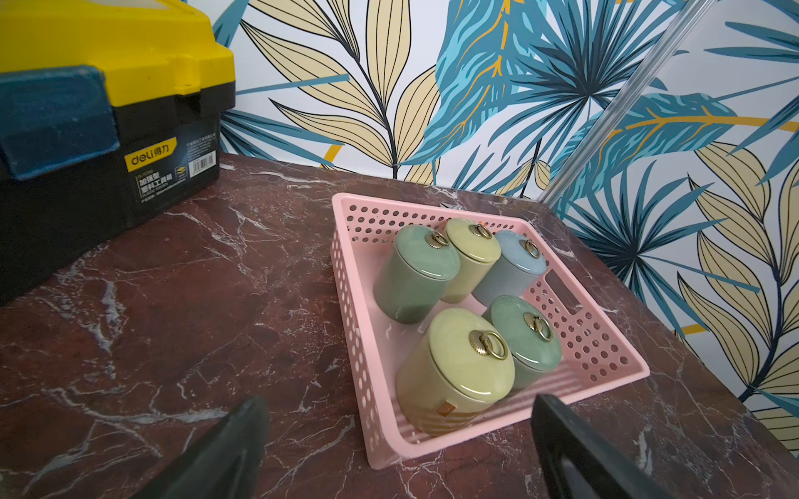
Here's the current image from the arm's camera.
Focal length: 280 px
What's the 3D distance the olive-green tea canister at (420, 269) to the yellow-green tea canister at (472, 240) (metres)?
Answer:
0.098m.
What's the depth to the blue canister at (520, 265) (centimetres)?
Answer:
36.9cm.
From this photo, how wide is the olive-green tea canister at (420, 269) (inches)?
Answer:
2.8in.
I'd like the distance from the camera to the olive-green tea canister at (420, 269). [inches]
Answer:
11.4in.
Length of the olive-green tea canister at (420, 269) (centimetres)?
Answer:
10.9cm.
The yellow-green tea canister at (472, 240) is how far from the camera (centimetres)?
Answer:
35.1cm.
